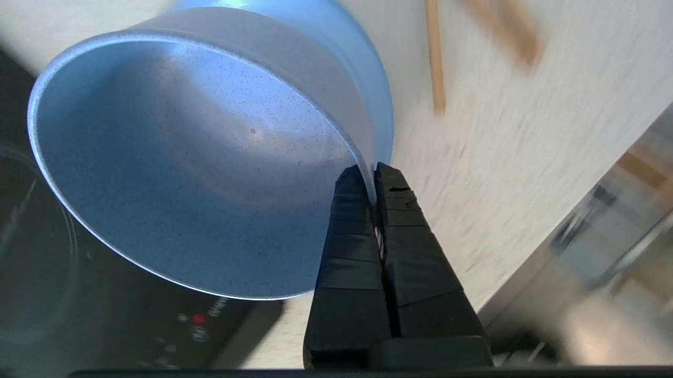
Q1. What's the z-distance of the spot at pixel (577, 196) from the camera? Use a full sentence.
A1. Measured from the camera, the spot at pixel (577, 196) is 7.0 in away.

